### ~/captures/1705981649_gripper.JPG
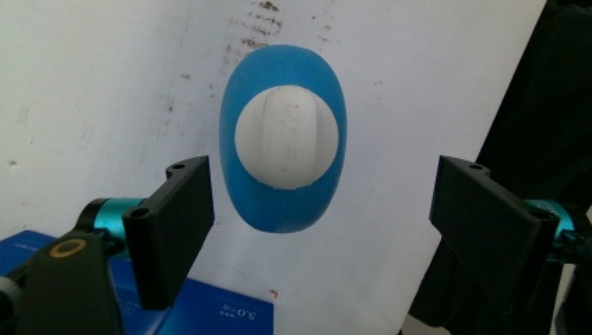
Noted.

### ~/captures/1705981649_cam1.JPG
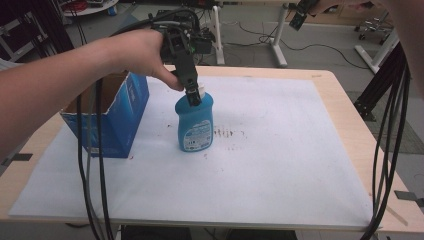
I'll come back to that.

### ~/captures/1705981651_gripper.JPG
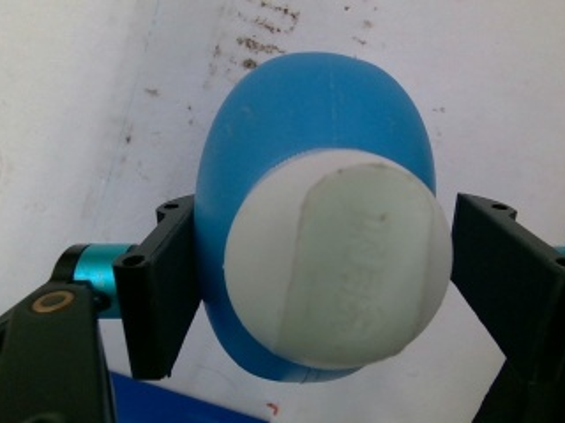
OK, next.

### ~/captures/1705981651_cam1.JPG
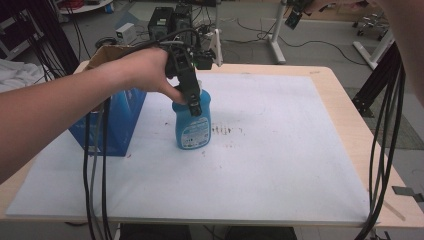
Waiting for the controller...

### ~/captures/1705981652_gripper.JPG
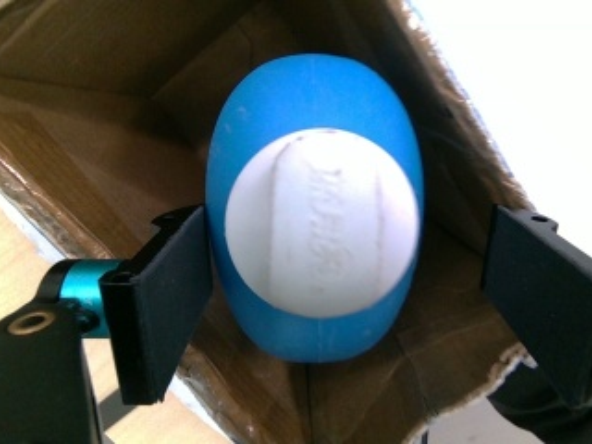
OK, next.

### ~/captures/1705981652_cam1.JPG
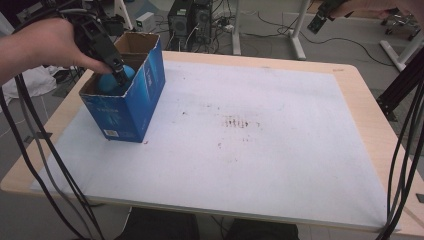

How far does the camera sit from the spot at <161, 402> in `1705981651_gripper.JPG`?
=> Approximately 25.7 centimetres.
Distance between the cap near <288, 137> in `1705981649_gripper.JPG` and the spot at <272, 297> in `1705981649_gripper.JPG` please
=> About 26.6 centimetres.
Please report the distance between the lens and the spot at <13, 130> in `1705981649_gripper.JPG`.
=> Close to 26.7 centimetres.
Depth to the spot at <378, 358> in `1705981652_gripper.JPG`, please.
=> Its depth is about 15.4 centimetres.
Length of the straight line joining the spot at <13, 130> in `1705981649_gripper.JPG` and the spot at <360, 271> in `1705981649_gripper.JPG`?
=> I'd say 35.1 centimetres.
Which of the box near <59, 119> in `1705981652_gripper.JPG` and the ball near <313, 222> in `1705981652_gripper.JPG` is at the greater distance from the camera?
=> The box is farther.
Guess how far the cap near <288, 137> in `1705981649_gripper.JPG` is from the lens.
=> Roughly 8.8 centimetres from the viewpoint.
